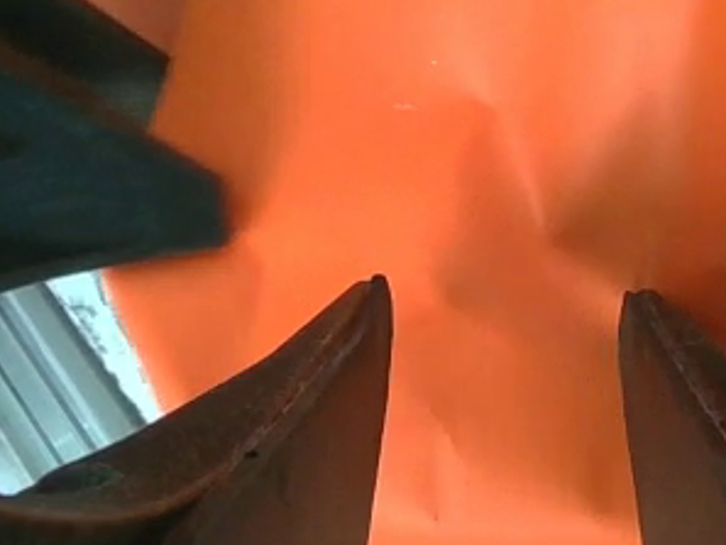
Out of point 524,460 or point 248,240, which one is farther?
point 248,240

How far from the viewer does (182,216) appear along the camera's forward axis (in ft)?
0.567

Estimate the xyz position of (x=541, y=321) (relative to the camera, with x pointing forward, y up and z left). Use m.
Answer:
(0.166, -0.008, -0.031)

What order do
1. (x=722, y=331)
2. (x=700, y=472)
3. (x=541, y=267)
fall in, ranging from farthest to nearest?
(x=541, y=267) > (x=722, y=331) > (x=700, y=472)

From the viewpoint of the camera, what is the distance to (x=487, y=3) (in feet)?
0.506

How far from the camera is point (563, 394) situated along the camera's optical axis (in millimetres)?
167

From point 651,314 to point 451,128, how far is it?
2.29 inches

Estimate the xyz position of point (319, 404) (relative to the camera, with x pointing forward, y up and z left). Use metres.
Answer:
(0.101, -0.013, 0.004)

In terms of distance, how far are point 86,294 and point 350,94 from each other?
0.162m

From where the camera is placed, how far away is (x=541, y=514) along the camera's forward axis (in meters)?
0.182

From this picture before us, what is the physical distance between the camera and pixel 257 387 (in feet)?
0.344

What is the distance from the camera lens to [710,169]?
0.133 m

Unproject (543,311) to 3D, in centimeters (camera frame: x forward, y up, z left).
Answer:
(16.4, -0.7, -3.1)

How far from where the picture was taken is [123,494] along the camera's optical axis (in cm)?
7.4

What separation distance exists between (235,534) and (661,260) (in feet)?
0.308

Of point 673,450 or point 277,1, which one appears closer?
point 673,450

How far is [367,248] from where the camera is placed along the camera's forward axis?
191 millimetres

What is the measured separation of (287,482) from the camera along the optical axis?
0.282 ft

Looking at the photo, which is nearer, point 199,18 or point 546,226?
point 546,226

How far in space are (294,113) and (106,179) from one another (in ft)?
0.141

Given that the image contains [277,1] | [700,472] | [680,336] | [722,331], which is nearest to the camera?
[700,472]

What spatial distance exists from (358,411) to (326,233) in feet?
0.268

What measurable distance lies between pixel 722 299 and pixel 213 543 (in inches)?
3.81
